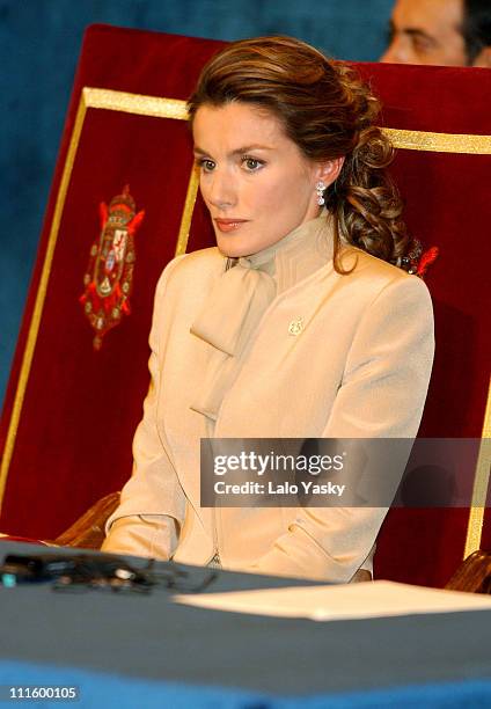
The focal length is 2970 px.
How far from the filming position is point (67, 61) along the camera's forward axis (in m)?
8.97

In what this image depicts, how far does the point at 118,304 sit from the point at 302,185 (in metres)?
1.25

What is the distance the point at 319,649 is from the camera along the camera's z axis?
2.35 m

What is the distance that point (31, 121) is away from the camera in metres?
9.09

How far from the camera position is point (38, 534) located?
6.25 metres

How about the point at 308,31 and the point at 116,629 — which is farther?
the point at 308,31

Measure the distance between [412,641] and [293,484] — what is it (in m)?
2.45

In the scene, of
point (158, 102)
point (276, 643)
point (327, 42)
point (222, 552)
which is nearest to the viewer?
point (276, 643)

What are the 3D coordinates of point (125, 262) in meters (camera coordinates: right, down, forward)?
(-0.25, -0.19, 6.20)

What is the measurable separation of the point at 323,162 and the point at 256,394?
1.41ft

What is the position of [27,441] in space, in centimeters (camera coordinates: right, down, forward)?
(-47, 19, 635)

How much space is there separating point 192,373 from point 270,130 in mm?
480

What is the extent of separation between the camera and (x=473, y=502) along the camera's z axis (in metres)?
5.24

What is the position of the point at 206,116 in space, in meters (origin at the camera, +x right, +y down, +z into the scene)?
(-0.06, -0.40, 4.96)

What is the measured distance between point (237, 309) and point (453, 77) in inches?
30.4

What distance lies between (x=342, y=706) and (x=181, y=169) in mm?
4146

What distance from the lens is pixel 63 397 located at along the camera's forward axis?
6.26 metres

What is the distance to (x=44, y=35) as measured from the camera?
895 centimetres

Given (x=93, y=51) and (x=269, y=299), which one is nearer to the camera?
(x=269, y=299)

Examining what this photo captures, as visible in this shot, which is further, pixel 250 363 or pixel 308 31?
pixel 308 31

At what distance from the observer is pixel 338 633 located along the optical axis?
2.49 m

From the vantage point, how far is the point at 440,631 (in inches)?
99.5

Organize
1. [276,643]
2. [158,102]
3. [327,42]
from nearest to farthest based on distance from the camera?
1. [276,643]
2. [158,102]
3. [327,42]
